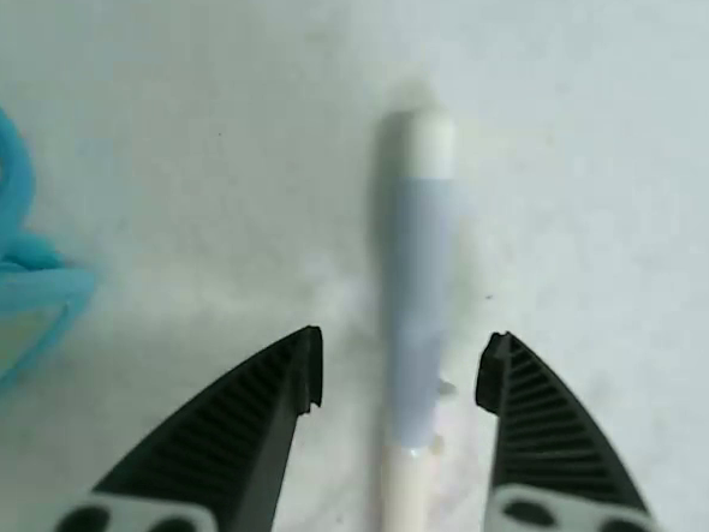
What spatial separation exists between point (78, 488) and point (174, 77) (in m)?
0.141

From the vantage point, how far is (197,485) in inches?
3.34

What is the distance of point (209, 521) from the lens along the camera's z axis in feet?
0.252

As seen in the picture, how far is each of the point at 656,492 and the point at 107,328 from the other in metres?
0.203

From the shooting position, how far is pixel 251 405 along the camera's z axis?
10.4 centimetres

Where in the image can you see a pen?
[416, 250]

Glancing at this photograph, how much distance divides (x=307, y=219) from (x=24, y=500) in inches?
5.48

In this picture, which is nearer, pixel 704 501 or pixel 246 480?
pixel 246 480

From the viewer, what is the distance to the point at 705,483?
200 mm

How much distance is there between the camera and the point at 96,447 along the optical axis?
0.184 m

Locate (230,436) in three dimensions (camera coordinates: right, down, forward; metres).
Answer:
(-0.022, 0.030, 0.095)

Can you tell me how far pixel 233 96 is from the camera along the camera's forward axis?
158 millimetres

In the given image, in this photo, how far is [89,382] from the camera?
0.180 m

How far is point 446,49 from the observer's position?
16.0cm

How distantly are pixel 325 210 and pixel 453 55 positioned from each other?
59mm

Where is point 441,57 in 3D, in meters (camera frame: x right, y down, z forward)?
(0.026, -0.061, 0.160)

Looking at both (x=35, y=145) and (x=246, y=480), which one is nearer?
(x=246, y=480)

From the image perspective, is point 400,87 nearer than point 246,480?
No
